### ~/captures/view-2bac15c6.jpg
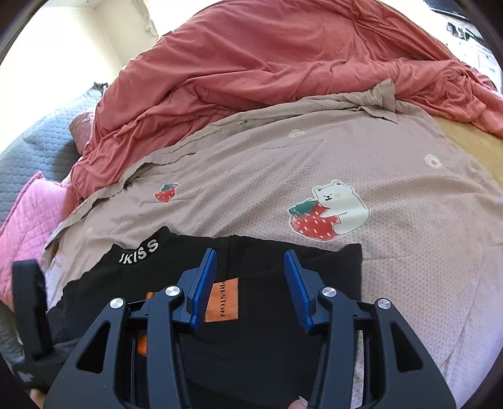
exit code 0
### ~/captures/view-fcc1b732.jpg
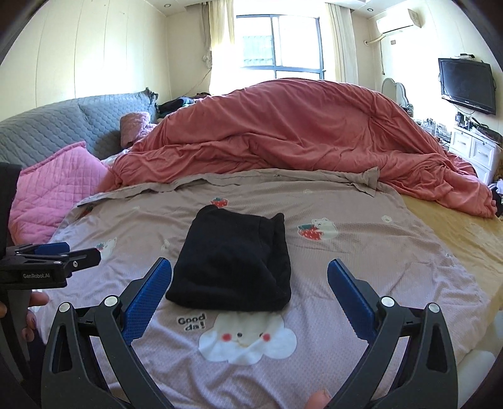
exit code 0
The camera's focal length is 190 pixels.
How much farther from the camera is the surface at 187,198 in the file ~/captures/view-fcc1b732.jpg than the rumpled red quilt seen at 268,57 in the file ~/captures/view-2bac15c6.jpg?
8.4 inches
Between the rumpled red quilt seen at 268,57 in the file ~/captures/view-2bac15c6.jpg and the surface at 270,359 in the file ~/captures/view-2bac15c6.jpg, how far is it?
24.1 inches
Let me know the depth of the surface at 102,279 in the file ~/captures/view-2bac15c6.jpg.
10.1 inches
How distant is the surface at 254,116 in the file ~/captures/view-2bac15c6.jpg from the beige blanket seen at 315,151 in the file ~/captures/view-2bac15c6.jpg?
6.8 inches
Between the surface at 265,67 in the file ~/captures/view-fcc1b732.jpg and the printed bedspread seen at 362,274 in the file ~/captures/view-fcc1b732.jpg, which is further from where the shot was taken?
the surface at 265,67 in the file ~/captures/view-fcc1b732.jpg
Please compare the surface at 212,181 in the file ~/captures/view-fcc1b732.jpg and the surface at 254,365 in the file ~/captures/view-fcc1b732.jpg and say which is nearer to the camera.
the surface at 254,365 in the file ~/captures/view-fcc1b732.jpg
